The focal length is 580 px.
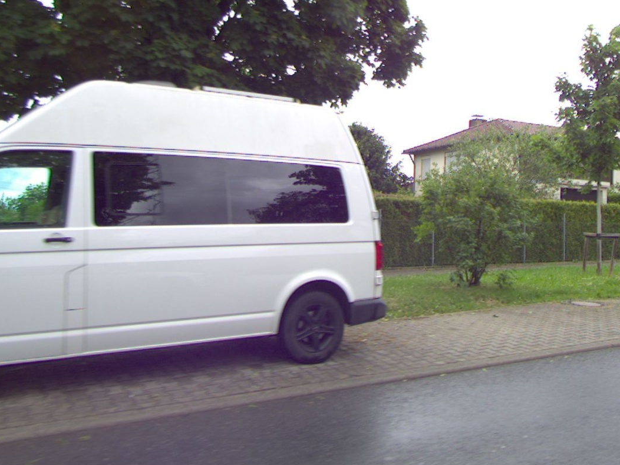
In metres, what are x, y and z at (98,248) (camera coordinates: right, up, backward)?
(-1.63, -0.11, -4.53)

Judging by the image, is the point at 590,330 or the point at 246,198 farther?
the point at 590,330

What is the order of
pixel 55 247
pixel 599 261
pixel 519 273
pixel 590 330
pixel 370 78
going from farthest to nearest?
pixel 599 261 → pixel 519 273 → pixel 370 78 → pixel 590 330 → pixel 55 247

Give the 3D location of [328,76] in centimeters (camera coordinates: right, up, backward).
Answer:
(27, 211, -811)

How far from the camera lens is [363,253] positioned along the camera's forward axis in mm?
5754

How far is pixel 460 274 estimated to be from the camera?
37.4 ft

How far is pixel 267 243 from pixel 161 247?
970 millimetres

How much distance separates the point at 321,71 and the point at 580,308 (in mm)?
5145

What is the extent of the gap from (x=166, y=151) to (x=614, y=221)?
20147 millimetres

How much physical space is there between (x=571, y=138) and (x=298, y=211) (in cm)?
1107

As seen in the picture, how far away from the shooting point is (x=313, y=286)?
224 inches

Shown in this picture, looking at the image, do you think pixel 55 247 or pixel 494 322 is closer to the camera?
pixel 55 247

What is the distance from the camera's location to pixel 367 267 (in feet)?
19.2

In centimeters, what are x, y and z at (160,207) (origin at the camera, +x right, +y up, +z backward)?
(-126, 20, -490)

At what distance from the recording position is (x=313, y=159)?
18.5 feet

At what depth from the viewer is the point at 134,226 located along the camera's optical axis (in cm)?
465

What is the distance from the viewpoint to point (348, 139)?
588cm

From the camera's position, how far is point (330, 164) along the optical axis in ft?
18.8

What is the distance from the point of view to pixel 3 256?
13.8 ft

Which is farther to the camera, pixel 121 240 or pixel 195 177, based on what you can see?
pixel 195 177

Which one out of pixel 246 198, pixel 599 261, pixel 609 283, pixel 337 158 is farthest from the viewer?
pixel 599 261

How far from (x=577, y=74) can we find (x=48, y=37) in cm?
1298

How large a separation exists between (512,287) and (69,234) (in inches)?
321
